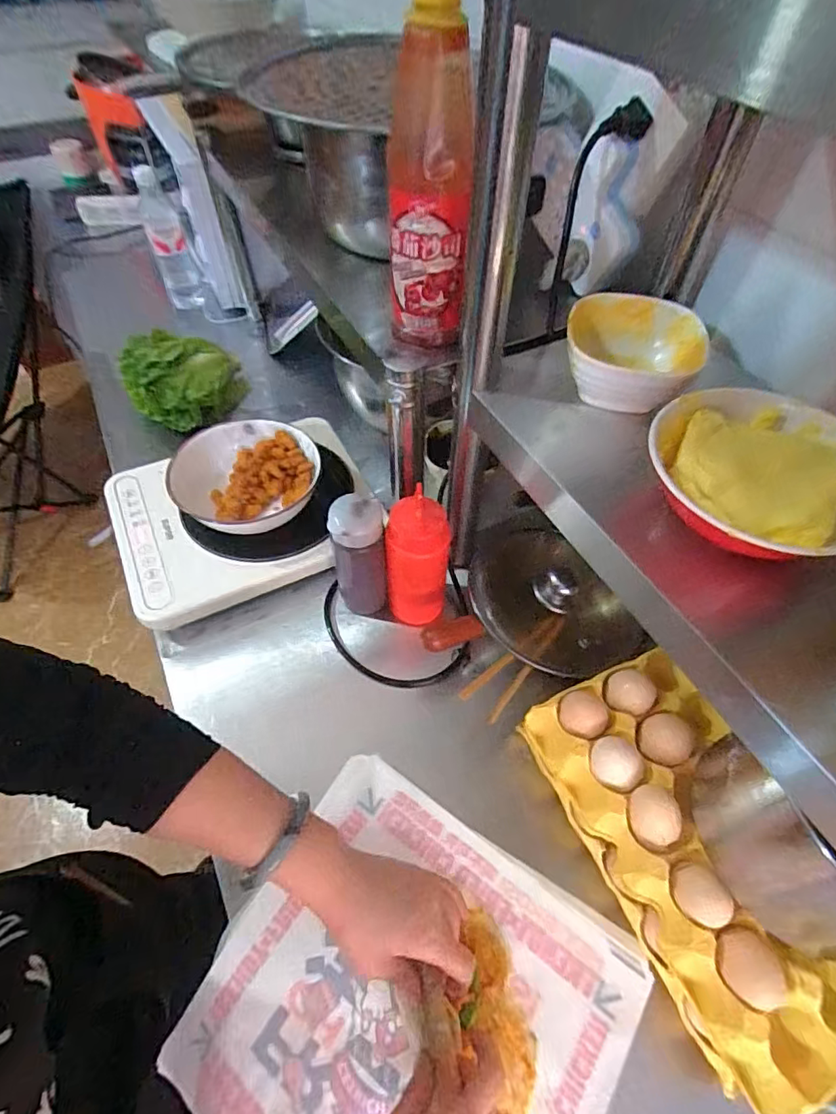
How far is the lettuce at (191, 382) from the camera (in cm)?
83.0
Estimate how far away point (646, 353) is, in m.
0.41
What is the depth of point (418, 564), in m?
0.52
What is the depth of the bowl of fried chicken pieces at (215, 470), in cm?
65.2
